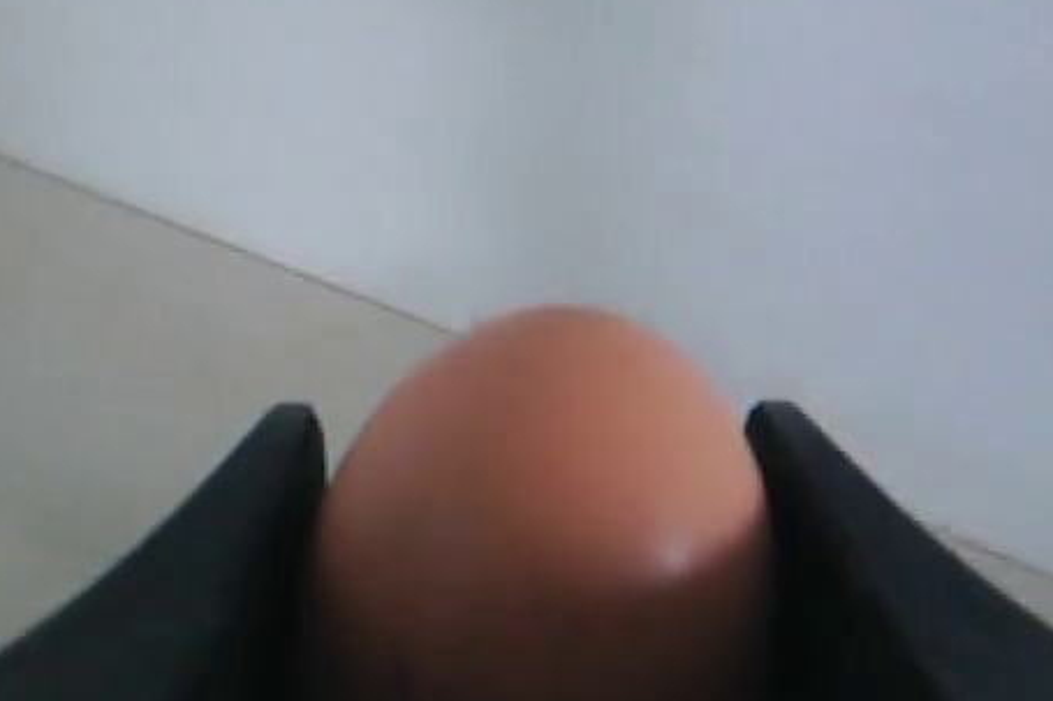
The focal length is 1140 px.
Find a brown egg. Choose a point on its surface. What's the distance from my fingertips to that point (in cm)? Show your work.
Where the fingertips would meet: at (535, 484), depth ≈ 12.0 cm
Brown egg: at (535, 586), depth ≈ 8.5 cm
Ahead = object depth − fingertip depth = 8.5 − 12.0 = -3.5 cm
Right of the fingertips ≈ 0.0 cm
Down from the fingertips ≈ -0.2 cm
Total distance = √(ahead² + right² + down²) = √((-3.5)² + 0.0² + (-0.2)²) = 3.5 cm
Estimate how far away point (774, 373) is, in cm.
49.4
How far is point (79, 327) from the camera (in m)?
0.554
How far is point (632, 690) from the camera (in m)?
0.085
